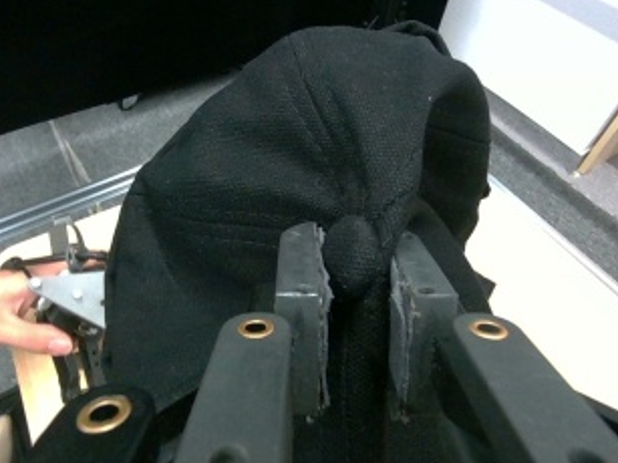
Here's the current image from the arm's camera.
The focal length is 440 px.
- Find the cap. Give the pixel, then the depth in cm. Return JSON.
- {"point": [304, 149], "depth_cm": 11}
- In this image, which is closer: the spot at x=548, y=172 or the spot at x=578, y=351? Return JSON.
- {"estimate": "spot at x=578, y=351"}
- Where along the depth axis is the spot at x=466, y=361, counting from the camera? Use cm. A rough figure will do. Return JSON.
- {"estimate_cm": 7}
